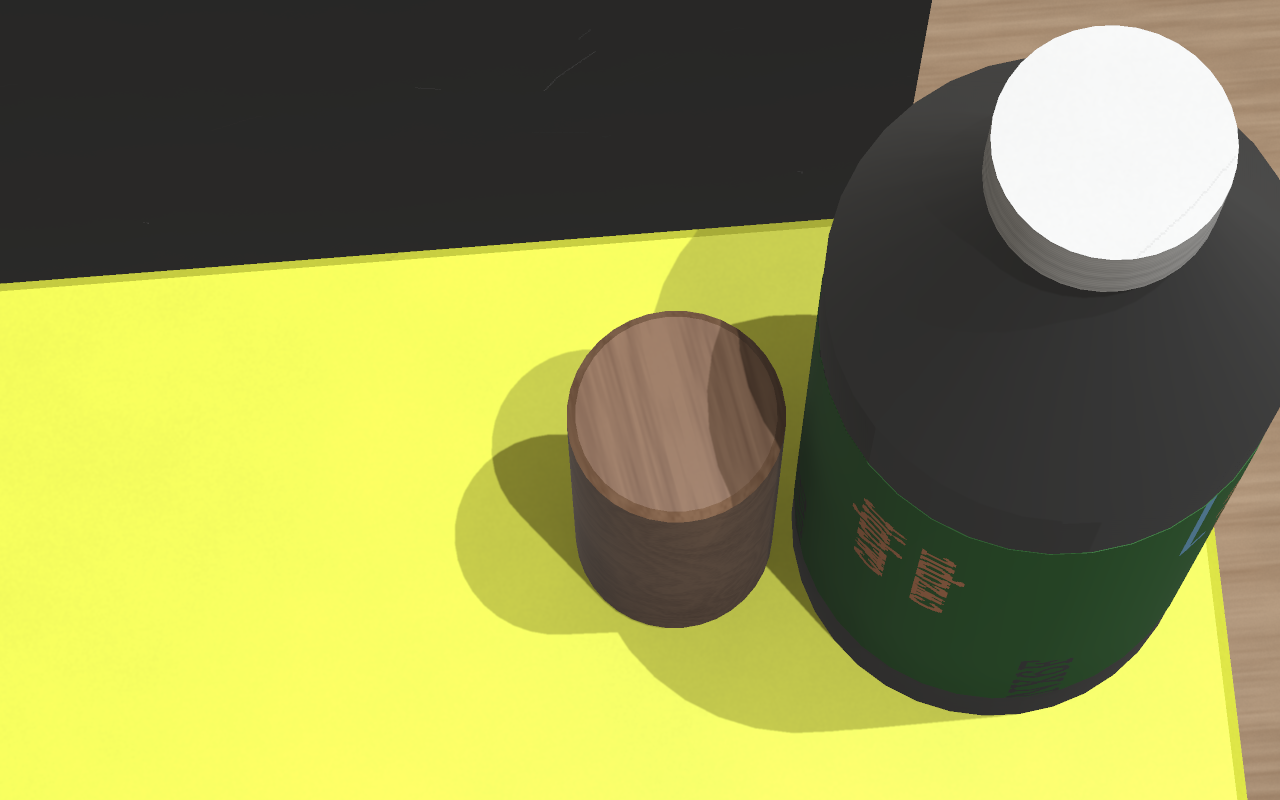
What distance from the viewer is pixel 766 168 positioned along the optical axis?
132.4cm

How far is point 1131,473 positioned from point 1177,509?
0.056 ft

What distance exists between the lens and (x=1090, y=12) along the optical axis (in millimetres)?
1625

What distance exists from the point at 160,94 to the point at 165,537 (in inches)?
21.75

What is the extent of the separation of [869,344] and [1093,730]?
15.0 centimetres

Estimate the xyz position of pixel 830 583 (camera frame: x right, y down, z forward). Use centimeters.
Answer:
(3.0, 2.9, 64.2)

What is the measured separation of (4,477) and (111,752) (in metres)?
0.05

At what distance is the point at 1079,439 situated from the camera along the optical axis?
526mm

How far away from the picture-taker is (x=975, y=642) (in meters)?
0.61

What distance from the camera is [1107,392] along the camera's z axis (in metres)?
0.52

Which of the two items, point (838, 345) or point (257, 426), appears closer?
point (838, 345)

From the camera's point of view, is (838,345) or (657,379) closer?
(838,345)

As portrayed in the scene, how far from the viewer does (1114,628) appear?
2.025 feet

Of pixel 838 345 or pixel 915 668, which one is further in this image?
pixel 915 668

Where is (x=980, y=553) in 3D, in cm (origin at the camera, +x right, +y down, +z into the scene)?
(4.7, 2.1, 56.3)

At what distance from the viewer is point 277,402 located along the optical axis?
0.68 metres

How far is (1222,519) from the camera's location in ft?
5.15

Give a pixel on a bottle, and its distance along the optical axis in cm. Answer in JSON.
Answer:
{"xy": [1035, 370], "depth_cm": 51.8}
